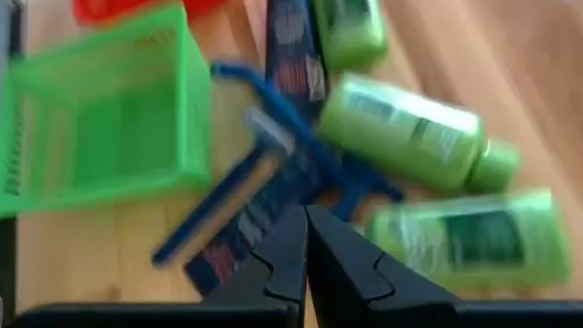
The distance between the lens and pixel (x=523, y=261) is 17 centimetres.
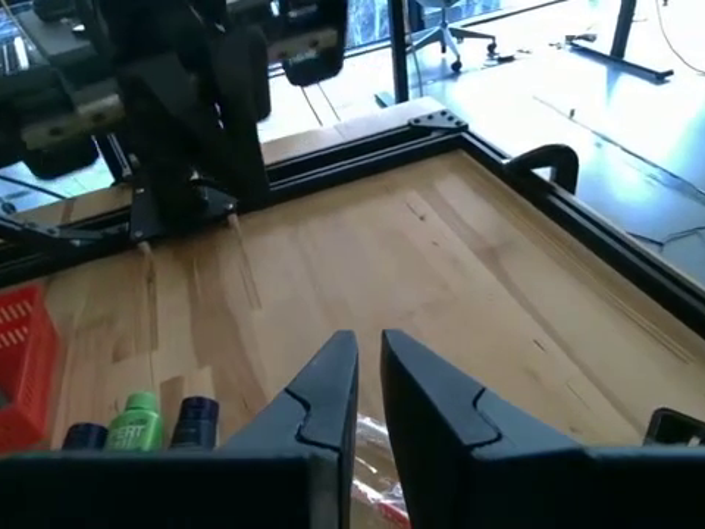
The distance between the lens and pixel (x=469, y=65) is 319 centimetres.
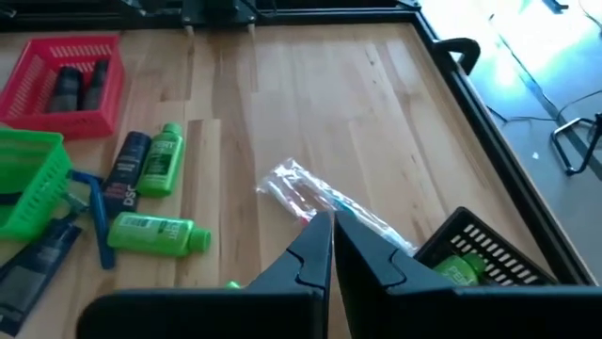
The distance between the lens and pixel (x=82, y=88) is 42 centimetres.
